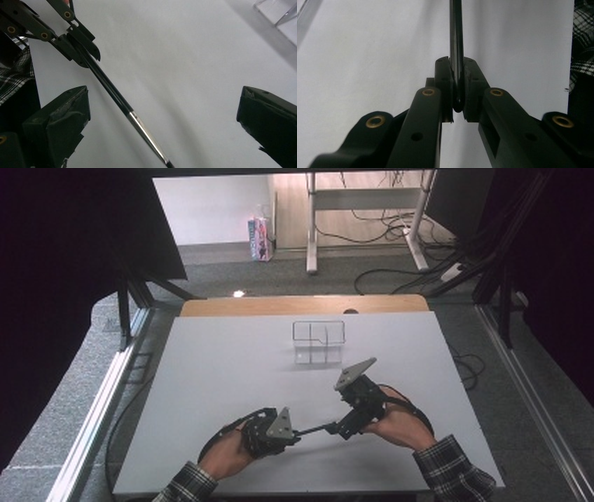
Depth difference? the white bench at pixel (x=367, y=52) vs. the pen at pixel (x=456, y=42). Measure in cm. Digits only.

7.1

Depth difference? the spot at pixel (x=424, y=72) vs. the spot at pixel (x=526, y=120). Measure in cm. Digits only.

9.7

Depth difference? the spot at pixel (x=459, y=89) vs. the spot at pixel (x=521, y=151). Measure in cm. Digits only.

4.8

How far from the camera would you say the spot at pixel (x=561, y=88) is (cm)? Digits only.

13.6

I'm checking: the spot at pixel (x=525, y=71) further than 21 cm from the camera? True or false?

false

